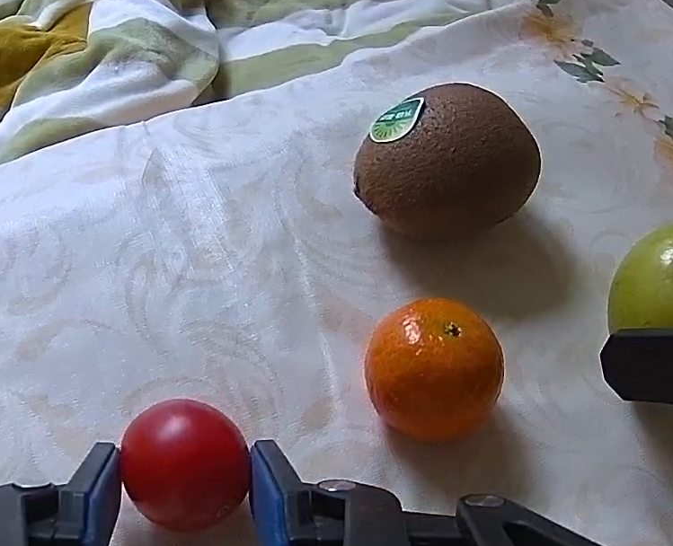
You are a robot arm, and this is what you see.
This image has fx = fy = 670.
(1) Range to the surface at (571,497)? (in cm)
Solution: Approximately 17.1 centimetres
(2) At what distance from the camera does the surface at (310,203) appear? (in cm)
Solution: Approximately 22.7 centimetres
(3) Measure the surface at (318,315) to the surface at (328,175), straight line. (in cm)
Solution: Approximately 6.0 centimetres
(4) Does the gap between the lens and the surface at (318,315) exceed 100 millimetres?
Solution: Yes
